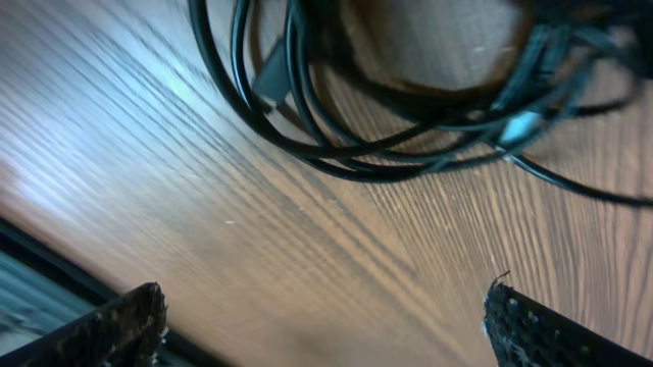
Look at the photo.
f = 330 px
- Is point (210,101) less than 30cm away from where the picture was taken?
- Yes
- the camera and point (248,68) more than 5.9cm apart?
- Yes
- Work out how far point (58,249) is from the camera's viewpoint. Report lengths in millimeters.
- The camera is 217mm from point (58,249).
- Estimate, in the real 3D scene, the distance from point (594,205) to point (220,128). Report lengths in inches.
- It's about 7.5in.
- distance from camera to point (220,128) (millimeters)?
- Its depth is about 155mm.
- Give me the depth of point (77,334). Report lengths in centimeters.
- About 6.3cm from the camera.
